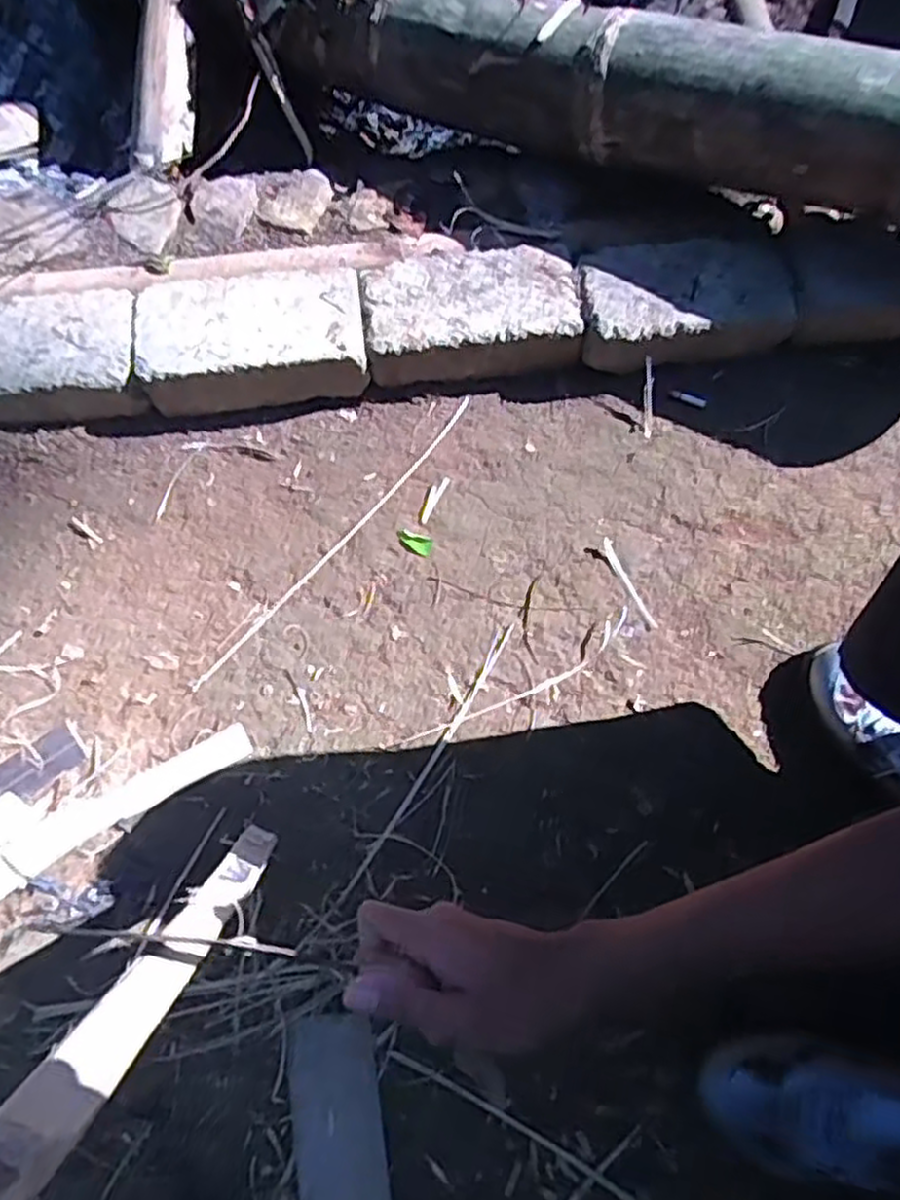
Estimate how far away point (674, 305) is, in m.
0.738
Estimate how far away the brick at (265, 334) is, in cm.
74.8
